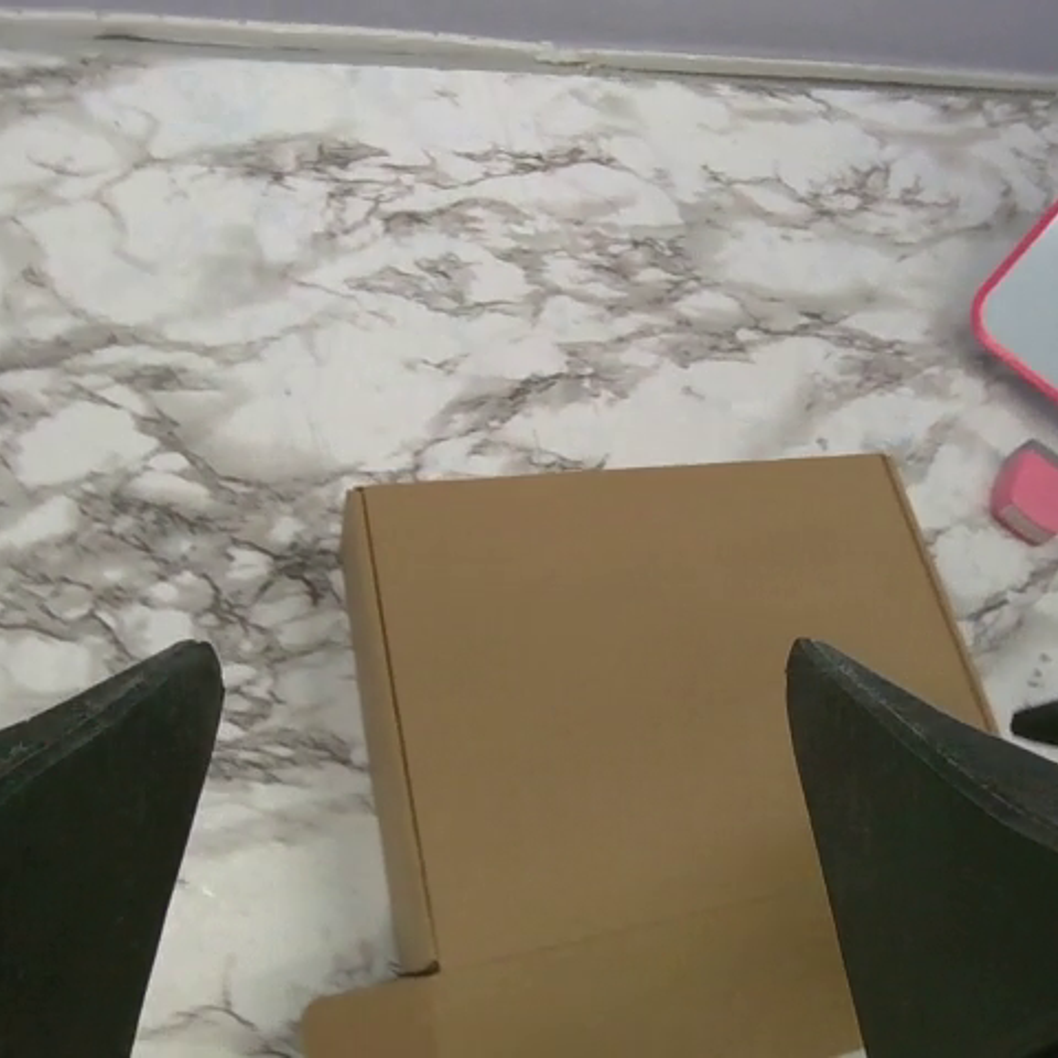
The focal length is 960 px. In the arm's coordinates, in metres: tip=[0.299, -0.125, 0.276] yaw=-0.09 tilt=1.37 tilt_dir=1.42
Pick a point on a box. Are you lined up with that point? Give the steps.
Box: pixel (587, 605)
Spot straight below the gripper: (355, 897)
Offset right in the image: about 0.078 m
Offset up in the image: about 0.104 m
Image right, in the arm's axes = (cos(yaw), sin(yaw)) = (cos(-0.09), sin(-0.09)) = (0.996, -0.090)
Image up, in the arm's axes = (-sin(yaw), cos(yaw)) = (0.090, 0.996)
Move = offset right * image right + offset up * image up = 0.078 * (0.996, -0.090) + 0.104 * (0.090, 0.996) = (0.087, 0.097) m
Goal = tip + move = (0.299, -0.125) + (0.087, 0.097) = (0.386, -0.028) m
Distance to move = sqrt(0.087^2 + 0.097^2) = 0.130 m
Lined up (within 0.02 m)? 0.130 >= 0.02, so no
